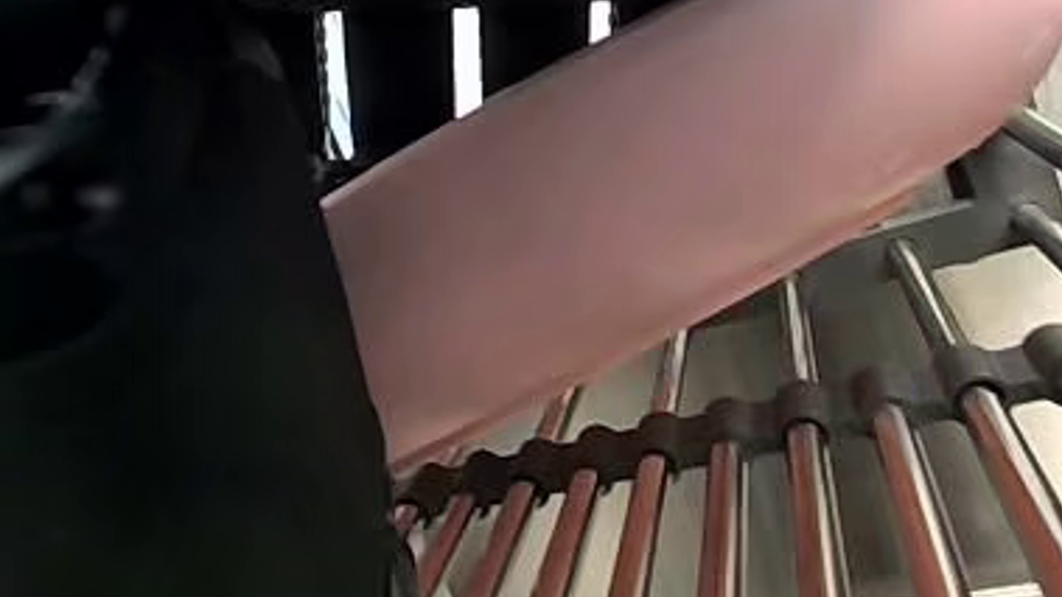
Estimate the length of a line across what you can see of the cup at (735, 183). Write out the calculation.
True span ≈ 3.1 cm
Edge pixels: (650, 21), (783, 274)
Span in the image = sqrt((783 - 650)^2 + (274 - 21)^2) = 286 px
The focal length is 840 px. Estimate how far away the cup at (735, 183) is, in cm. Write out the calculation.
Distance = focal length * true span / span in the image = 840 * 3.1 / 286 = 9.1 cm
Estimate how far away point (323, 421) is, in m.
0.068
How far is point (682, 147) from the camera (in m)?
0.089
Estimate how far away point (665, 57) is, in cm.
9.0
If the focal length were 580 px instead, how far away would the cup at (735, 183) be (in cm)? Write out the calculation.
Distance = focal length * true span / span in the image = 580 * 3.1 / 286 = 6.3 cm
